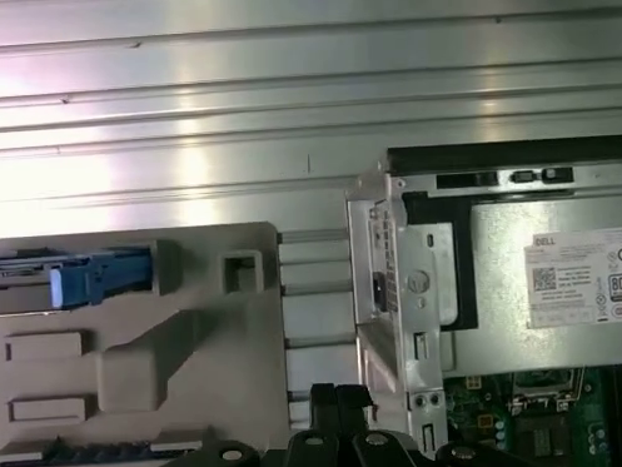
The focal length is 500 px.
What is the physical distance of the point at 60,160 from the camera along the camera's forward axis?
1.221 feet

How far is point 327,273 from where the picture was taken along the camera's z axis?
37.7 centimetres

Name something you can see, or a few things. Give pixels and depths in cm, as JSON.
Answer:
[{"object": "disk", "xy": [33, 284], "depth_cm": 21.7}]

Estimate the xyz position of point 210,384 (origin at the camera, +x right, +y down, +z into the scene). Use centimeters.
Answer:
(-7.3, 11.1, 36.6)

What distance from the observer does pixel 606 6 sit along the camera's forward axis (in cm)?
38.5

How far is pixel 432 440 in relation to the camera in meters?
0.207

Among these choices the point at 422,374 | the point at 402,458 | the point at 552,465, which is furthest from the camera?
the point at 552,465

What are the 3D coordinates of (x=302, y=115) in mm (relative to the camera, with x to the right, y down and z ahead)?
(-7, -90, 377)

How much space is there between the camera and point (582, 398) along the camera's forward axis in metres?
0.368

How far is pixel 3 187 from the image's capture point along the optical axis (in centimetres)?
37.1

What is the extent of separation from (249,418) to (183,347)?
0.282ft

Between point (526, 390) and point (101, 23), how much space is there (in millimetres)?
420

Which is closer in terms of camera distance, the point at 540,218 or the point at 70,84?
the point at 540,218

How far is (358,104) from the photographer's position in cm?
37.9

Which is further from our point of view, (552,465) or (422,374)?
(552,465)

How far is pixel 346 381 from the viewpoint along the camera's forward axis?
0.375 metres

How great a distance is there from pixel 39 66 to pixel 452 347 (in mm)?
358
